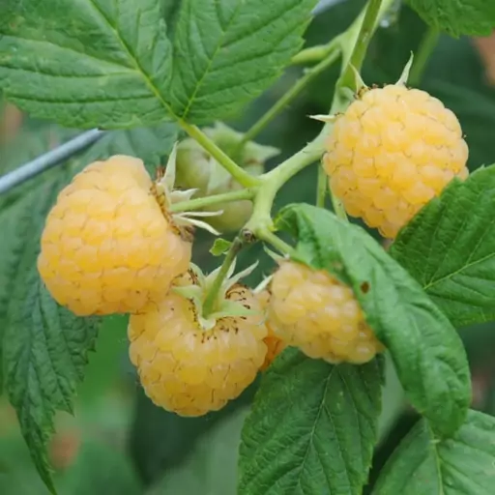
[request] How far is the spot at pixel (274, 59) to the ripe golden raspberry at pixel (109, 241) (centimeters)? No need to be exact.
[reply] About 4 cm
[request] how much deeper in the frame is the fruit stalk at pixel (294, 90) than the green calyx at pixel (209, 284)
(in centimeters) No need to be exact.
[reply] About 5 cm
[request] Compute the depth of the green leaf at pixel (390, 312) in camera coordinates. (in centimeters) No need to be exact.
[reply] About 18 cm
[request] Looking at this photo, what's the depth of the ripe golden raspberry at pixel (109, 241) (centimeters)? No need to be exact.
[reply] About 19 cm
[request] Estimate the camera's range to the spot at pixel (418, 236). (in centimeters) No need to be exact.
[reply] About 19 cm
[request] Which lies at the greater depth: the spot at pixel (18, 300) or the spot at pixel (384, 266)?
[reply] The spot at pixel (18, 300)
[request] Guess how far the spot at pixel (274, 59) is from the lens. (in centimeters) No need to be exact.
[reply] About 20 cm
